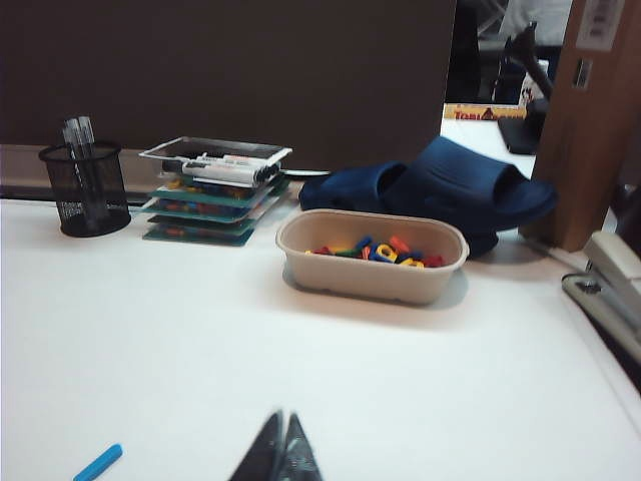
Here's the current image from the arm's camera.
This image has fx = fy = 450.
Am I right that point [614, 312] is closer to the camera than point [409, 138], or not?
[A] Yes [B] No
[A] Yes
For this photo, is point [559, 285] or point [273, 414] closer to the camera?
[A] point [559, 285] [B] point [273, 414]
[B] point [273, 414]
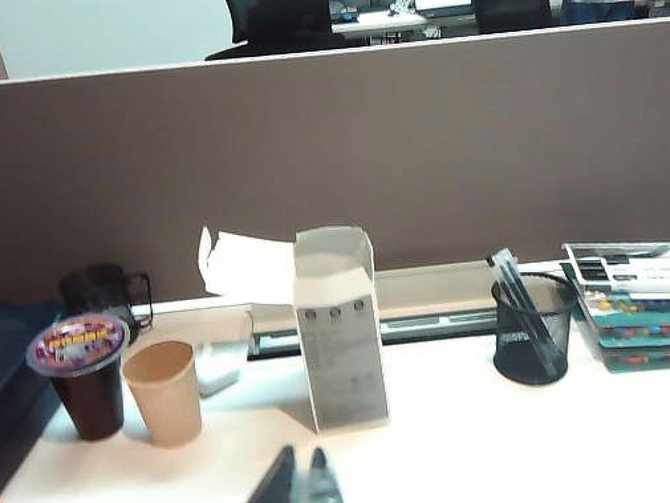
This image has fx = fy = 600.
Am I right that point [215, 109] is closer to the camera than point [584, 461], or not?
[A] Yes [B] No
[B] No
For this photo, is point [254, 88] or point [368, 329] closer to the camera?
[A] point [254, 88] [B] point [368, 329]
[B] point [368, 329]
